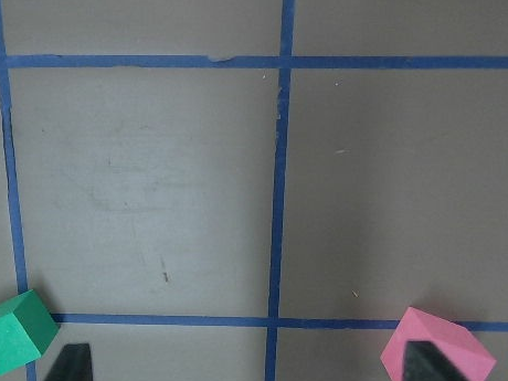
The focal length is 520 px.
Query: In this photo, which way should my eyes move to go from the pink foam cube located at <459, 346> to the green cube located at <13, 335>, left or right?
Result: left
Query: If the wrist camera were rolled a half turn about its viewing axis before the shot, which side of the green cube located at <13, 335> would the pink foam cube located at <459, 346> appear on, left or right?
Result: left
